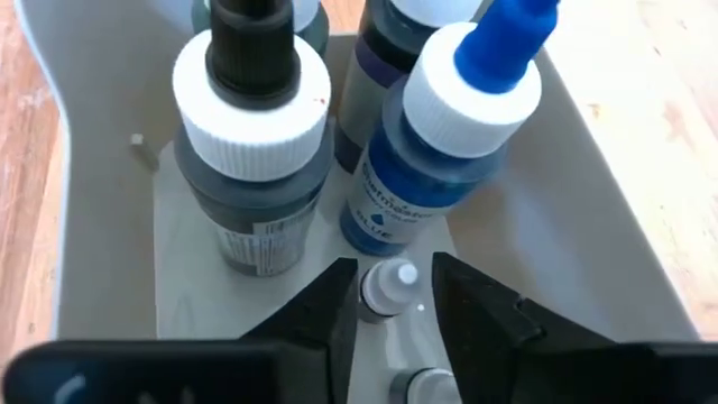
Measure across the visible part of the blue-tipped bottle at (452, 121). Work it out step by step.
Real size ≈ 3.3 cm
Edges: (395, 85), (504, 154)
Size in the image = sqrt((504 - 395)^2 + (154 - 85)^2) = 129 px
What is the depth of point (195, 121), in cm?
6.3
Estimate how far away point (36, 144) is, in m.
0.149
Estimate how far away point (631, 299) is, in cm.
8.7
